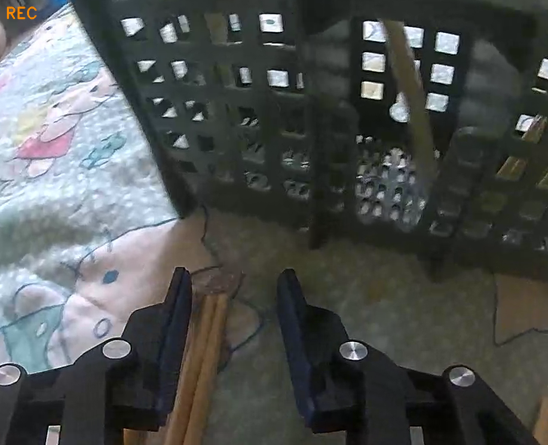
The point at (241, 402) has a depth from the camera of 4.2 inches.
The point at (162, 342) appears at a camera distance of 3.3 inches.
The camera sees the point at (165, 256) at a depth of 5.5 inches.
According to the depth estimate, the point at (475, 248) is 4.5 inches from the camera.
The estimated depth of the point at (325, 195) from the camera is 4.7 inches.
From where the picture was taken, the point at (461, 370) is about 2.7 inches away.
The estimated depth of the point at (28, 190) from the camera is 6.6 inches.
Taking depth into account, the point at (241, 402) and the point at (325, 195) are 2.9 inches apart.
